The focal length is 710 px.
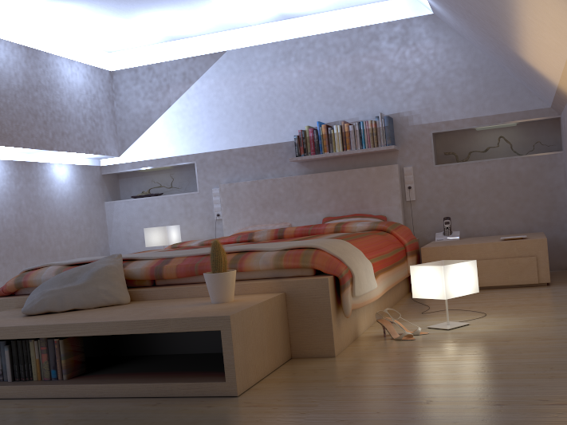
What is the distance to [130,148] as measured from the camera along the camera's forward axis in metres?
6.89

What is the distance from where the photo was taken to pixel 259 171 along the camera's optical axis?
647cm

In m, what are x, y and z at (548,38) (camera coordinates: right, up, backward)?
(1.31, 0.86, -3.53)

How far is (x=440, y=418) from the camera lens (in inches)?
83.0

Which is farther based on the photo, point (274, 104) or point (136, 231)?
point (136, 231)

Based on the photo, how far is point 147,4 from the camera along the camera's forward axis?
5552 millimetres

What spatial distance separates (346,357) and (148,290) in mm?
1024

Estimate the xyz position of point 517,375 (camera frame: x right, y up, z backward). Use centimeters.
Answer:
(84, -59, -252)

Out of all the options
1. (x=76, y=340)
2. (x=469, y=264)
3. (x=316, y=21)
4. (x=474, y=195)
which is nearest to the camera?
(x=76, y=340)

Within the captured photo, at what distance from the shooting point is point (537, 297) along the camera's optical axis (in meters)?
4.36

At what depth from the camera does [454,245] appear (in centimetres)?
501

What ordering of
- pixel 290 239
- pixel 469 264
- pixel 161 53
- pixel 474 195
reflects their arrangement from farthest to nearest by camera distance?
pixel 161 53, pixel 474 195, pixel 290 239, pixel 469 264

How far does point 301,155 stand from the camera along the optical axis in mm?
6126

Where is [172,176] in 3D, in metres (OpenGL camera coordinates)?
(-1.11, 0.36, -7.09)

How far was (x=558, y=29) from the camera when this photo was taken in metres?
3.21

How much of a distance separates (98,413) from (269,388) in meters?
0.63

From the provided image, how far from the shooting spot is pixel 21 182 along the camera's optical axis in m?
5.87

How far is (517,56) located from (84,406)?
3510 millimetres

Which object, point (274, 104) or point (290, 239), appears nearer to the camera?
point (290, 239)

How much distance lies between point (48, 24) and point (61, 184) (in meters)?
1.39

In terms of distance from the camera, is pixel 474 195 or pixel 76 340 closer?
pixel 76 340

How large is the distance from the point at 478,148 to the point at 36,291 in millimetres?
4066

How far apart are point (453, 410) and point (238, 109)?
4703mm
